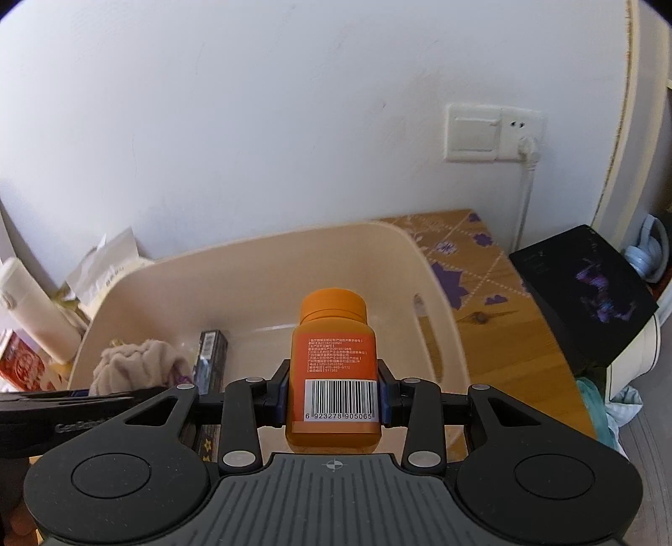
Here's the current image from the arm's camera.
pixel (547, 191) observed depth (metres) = 0.438
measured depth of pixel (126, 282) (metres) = 0.260
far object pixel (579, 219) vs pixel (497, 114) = pixel (579, 219)
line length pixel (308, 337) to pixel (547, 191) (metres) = 0.536
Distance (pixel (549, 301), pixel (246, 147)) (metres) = 0.471
